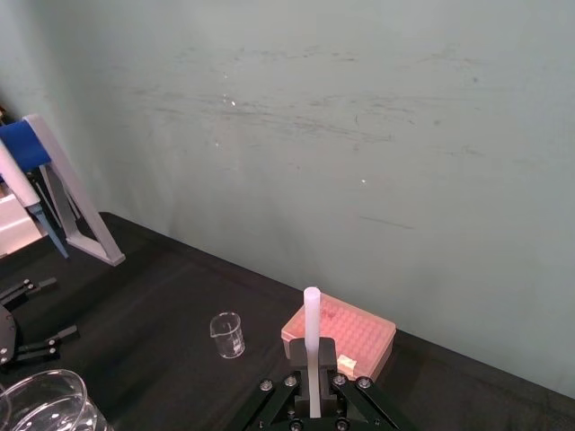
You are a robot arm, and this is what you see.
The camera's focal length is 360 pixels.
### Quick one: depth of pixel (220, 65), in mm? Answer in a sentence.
From the lens, pixel (220, 65) is about 779 millimeters away.

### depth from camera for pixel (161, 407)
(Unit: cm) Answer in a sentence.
The estimated depth of pixel (161, 407) from the camera is 42.1 centimeters.

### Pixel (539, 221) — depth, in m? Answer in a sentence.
The camera sees pixel (539, 221) at a depth of 0.576 meters.

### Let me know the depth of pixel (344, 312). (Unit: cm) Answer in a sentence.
Pixel (344, 312) appears at a camera distance of 44.6 centimeters.

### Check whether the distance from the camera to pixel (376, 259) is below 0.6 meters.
no

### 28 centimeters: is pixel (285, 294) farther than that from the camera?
yes

